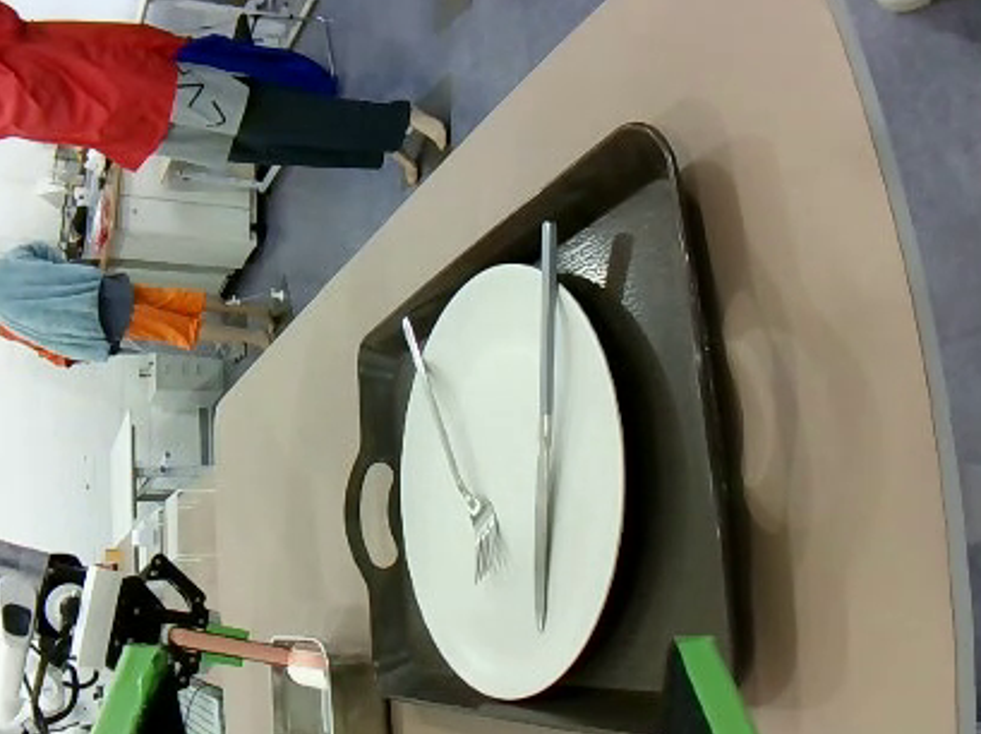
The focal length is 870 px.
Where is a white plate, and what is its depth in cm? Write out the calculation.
Pixel: (480, 346)
Edges: (510, 267), (510, 699)
Apparent size = 699 - 267 = 432 px
Actual size ≈ 25.5 cm
Depth = focal length * actual size / apparent size = 870 * 25.5 / 432 = 51.4 cm
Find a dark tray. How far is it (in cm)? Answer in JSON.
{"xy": [632, 243], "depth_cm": 44.1}
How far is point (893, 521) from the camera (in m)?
0.29
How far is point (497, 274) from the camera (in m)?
0.52
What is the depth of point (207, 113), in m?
2.17
